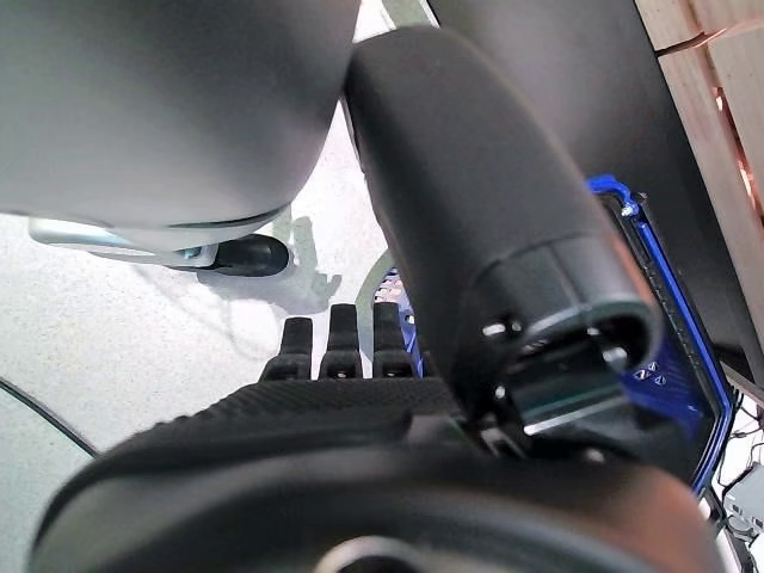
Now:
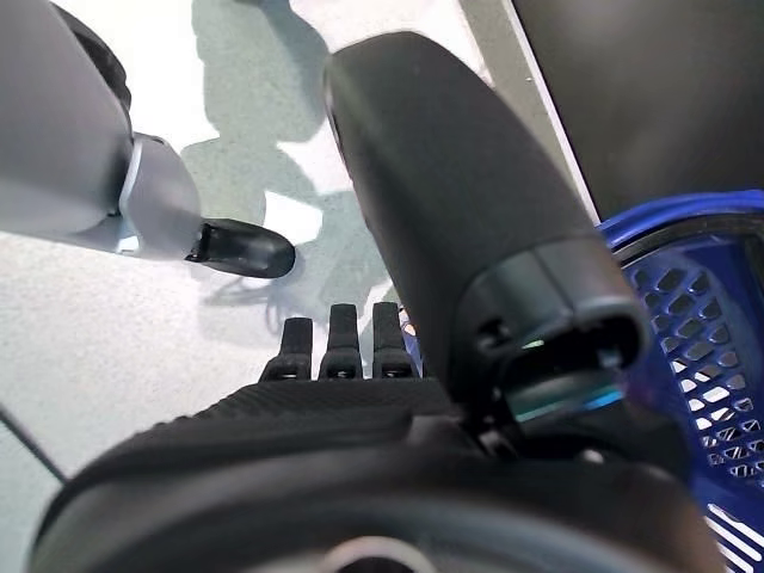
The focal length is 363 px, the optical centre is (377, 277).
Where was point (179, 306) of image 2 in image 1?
[196, 309]
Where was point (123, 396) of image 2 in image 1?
[157, 391]
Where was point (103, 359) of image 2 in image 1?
[136, 361]
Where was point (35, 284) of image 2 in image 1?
[70, 304]
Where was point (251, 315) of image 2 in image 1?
[257, 310]
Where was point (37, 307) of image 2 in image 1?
[74, 323]
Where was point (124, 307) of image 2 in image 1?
[150, 315]
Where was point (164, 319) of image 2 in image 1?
[184, 321]
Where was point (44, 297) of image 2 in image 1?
[80, 314]
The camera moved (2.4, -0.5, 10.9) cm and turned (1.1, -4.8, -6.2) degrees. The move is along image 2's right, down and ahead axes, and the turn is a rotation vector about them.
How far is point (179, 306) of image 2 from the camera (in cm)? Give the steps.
Same point in image 1: (196, 309)
Lens distortion: small
With the camera's turn undone = (196, 309) rotated by (-1.1, 4.8, 6.2) degrees = (230, 297)
Shift in x = 230 - 179 = 51 px
Pixels from centre = 230 - 377 = -147 px
Depth = (focal length · move right - pixels from centre · move ahead) / shift = (363 · 2.4 - (-147) · 10.9) / 51 = (871.2 - (-1602.3)) / 51 = 2473.5 / 51 = 48.5 cm
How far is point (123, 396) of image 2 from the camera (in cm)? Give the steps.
Same point in image 1: (157, 391)
Lens distortion: small
With the camera's turn undone = (157, 391) rotated by (-1.1, 4.8, 6.2) degrees = (185, 371)
Shift in x = 185 - 123 = 62 px
Pixels from centre = 185 - 377 = -192 px
Depth = (focal length · move right - pixels from centre · move ahead) / shift = (363 · 2.4 - (-192) · 10.9) / 62 = (871.2 - (-2092.8)) / 62 = 2964 / 62 = 47.8 cm
